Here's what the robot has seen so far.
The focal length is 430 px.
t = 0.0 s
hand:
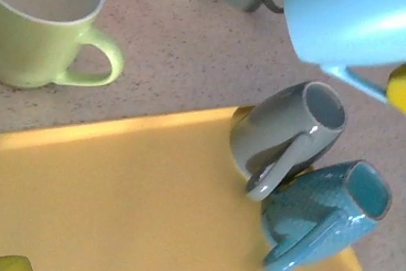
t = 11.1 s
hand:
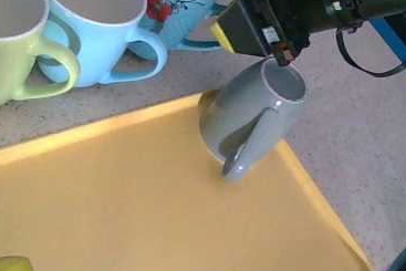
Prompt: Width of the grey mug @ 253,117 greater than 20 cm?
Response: No.

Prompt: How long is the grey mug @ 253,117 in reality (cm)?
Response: Around 11.7 cm.

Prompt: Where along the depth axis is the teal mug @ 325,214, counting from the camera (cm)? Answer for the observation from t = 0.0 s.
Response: Around 35.4 cm.

